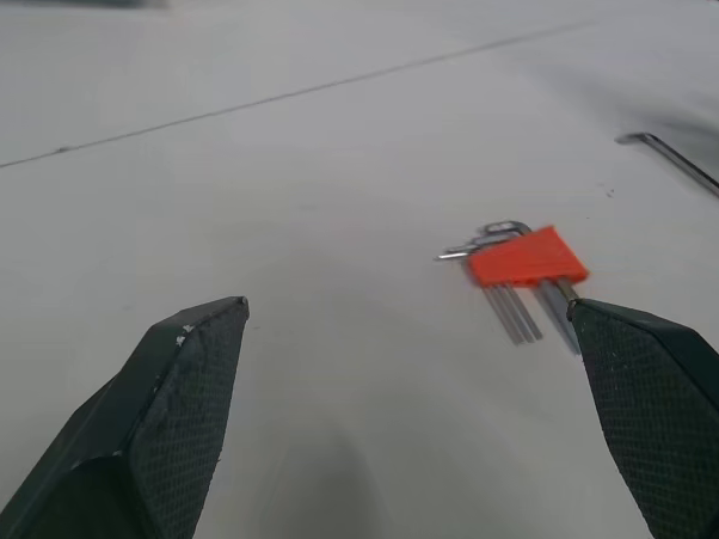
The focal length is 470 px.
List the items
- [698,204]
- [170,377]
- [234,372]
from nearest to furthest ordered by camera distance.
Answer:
[170,377] < [234,372] < [698,204]

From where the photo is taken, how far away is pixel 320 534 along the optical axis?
0.364 ft

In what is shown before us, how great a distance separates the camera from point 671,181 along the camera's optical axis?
0.27 metres

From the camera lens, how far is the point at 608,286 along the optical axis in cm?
20.1

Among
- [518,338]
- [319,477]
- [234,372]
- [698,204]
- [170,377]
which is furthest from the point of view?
[698,204]

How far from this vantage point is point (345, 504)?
0.12 metres

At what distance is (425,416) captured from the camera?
0.457ft

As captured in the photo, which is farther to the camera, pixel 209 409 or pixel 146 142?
pixel 146 142

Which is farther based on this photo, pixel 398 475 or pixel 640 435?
pixel 398 475

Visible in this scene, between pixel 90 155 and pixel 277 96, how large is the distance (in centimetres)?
10.5

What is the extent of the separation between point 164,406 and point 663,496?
0.07 metres

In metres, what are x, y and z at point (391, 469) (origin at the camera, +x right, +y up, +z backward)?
(0.009, -0.055, -0.128)

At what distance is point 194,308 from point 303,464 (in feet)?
0.19

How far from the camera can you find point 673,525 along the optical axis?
0.07 m

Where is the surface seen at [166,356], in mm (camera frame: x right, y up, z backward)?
(-28, -13, -68)

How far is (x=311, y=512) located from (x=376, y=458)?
24 millimetres

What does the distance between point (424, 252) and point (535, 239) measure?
0.177 ft

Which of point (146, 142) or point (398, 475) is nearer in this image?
point (398, 475)

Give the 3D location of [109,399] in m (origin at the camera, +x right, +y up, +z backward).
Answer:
(-0.033, -0.017, -0.061)

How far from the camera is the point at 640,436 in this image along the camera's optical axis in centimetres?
7.5

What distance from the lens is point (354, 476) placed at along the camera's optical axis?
4.93 inches

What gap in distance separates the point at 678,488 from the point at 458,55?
33.8 centimetres

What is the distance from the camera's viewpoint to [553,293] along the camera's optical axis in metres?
0.20
